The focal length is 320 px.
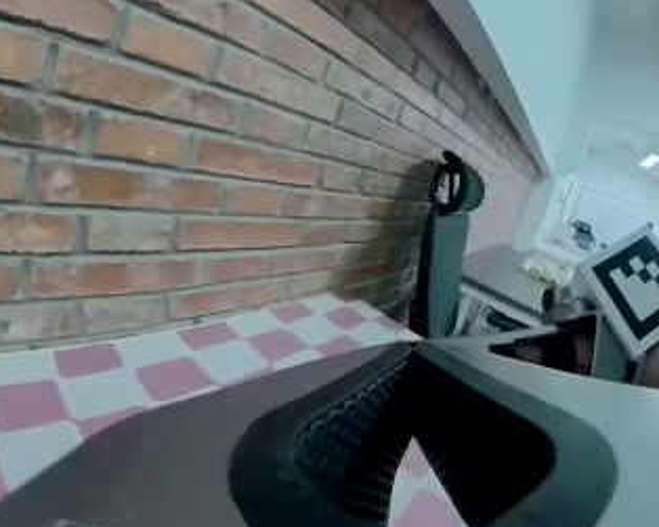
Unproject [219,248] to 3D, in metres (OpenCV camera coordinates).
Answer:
(-0.170, -0.019, 0.502)

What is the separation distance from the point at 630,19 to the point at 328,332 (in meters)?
3.472

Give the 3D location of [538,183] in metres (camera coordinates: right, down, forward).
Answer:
(1.842, -0.651, 2.347)

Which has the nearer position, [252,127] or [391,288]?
[252,127]

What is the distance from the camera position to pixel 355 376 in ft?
0.313

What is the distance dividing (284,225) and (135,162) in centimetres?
27.0

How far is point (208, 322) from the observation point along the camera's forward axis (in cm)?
55.0

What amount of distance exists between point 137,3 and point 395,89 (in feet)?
1.654

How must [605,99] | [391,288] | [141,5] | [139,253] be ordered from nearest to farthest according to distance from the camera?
1. [141,5]
2. [139,253]
3. [391,288]
4. [605,99]

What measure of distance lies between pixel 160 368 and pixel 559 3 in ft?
5.256

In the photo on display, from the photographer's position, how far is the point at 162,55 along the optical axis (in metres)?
0.310

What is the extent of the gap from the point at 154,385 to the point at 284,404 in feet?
1.316

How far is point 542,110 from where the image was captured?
1.098m

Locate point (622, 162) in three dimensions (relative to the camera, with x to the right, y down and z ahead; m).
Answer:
(4.462, -1.350, 3.377)

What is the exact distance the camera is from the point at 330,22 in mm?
416

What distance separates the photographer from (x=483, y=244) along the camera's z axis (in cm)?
171.9

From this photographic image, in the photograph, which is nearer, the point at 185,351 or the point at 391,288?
the point at 185,351

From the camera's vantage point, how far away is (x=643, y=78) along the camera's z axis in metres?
1.562

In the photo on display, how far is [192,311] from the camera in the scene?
20.49 inches

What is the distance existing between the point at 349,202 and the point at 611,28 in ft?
10.822

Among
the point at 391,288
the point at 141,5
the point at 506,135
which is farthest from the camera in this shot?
the point at 506,135

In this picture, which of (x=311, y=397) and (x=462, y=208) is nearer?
(x=311, y=397)

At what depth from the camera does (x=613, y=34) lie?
1.620m
